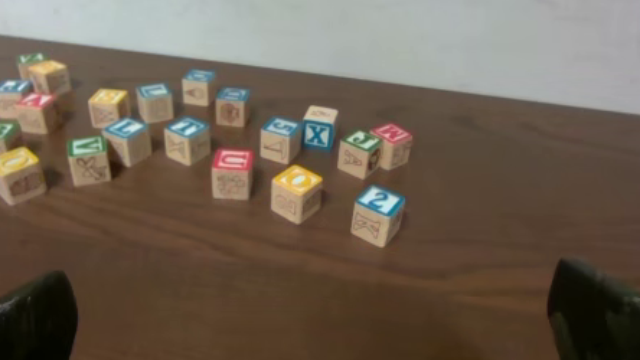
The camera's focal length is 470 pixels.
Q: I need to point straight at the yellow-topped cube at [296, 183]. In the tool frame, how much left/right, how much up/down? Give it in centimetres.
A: 0.6 cm to the left and 11.1 cm down
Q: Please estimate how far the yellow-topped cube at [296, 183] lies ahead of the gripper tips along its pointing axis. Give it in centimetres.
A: around 24.4 cm
